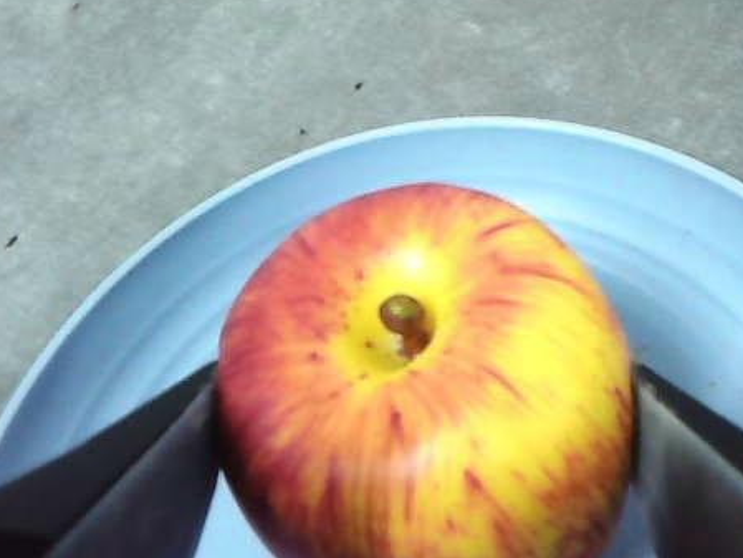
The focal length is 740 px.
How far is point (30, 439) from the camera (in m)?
0.177
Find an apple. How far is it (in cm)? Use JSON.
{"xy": [422, 383], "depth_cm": 10.7}
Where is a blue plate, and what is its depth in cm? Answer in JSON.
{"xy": [738, 303], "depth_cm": 17.3}
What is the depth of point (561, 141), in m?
0.199
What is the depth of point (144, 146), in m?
0.259
